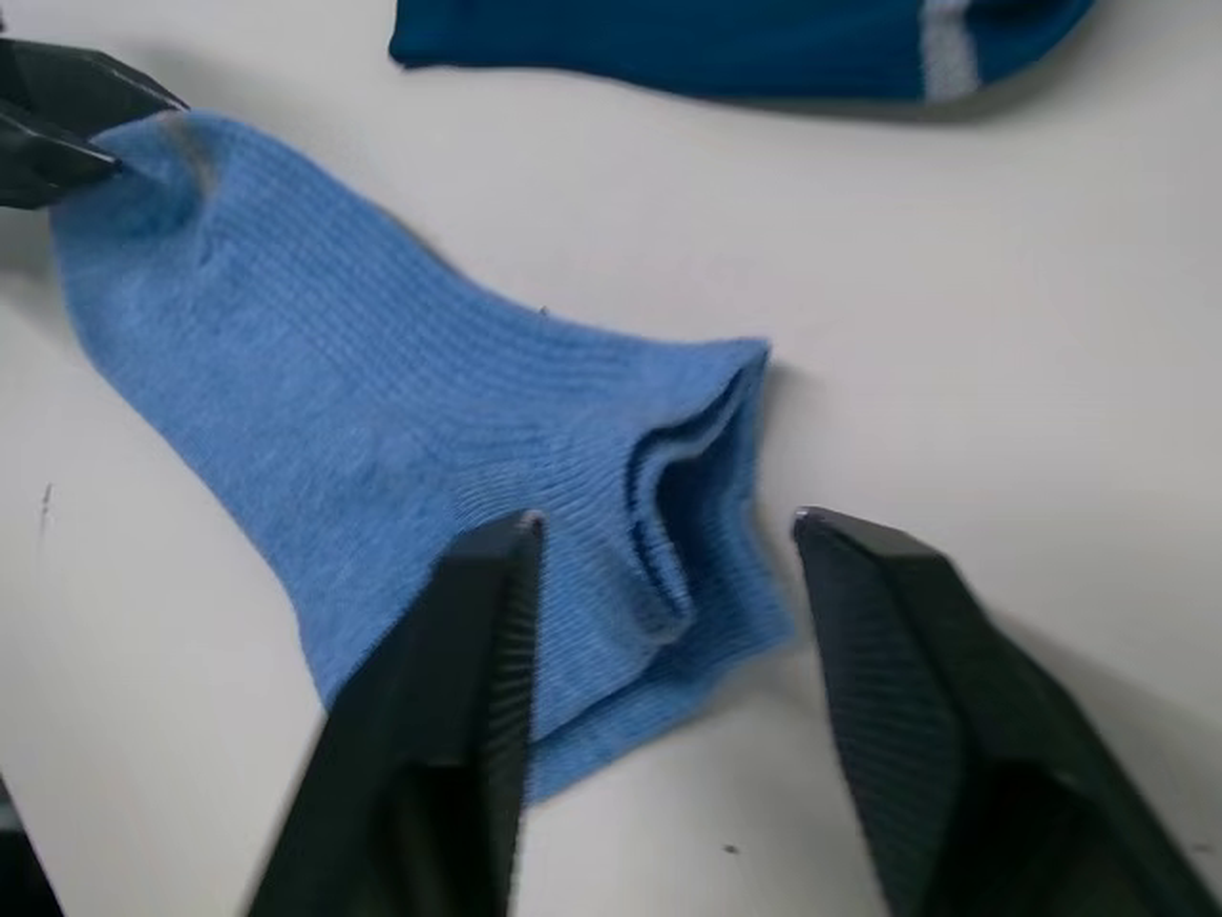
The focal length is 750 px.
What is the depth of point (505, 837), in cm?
6.6
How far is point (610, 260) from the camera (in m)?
0.170
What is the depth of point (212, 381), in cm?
19.1
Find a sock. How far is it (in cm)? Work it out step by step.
Pixel: (367, 405)
Opposite edges: (314, 676), (477, 286)
Span in the image = sqrt((477 - 314)^2 + (676 - 286)^2) = 423 px
Actual span: about 9.0 cm
Distance from the camera = focal length * actual span / span in the image = 750 * 9.0 / 423 = 16.0 cm
